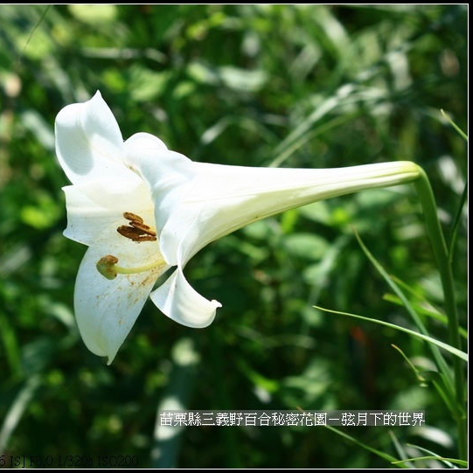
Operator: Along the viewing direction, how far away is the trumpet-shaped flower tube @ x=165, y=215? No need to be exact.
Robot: 39 cm
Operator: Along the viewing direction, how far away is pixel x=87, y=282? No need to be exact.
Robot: 44 cm
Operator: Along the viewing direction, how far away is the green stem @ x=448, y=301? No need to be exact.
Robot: 43 cm
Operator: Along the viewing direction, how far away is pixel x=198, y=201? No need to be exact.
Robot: 41 cm
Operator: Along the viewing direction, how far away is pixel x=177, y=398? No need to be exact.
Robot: 63 cm
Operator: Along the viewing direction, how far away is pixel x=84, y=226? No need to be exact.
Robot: 47 cm
